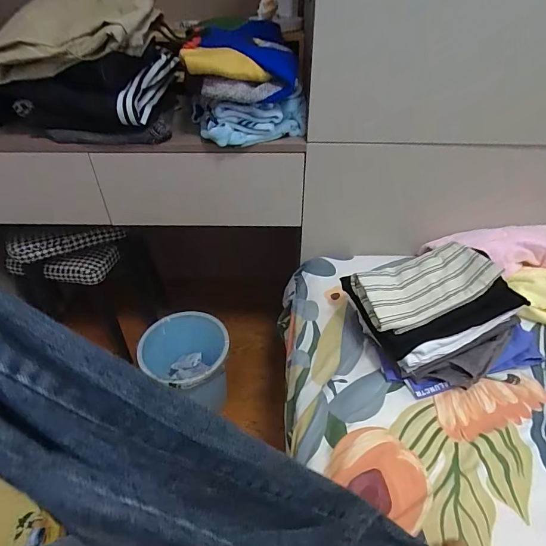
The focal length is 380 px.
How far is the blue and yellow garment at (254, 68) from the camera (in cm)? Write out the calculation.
Opposite edges: (186, 40), (297, 82)
Actual size ≈ 24.8 cm
Size in the image = √((297 − 186)² + (82 − 40)²) = 119 px
Distance = focal length × actual size ÷ size in the image = 380 × 24.8 ÷ 119 = 79.2 cm
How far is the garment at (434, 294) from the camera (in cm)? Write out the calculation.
Opposite edges: (363, 308), (496, 264)
Actual size ≈ 23.8 cm
Size in the image = √((496 − 363)² + (308 − 264)²) = 140 px
Distance = focal length × actual size ÷ size in the image = 380 × 23.8 ÷ 140 = 64.6 cm
